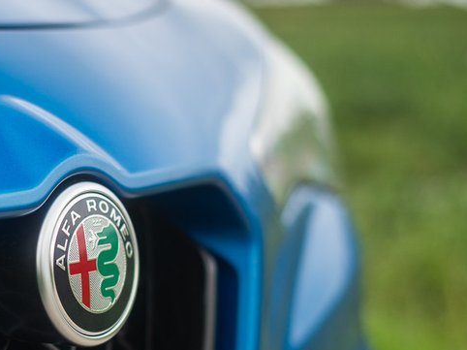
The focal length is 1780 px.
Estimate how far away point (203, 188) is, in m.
1.076
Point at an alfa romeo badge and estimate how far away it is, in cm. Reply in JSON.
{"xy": [87, 264], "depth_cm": 92.0}
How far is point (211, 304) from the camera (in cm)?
107.8
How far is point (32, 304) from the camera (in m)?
0.904
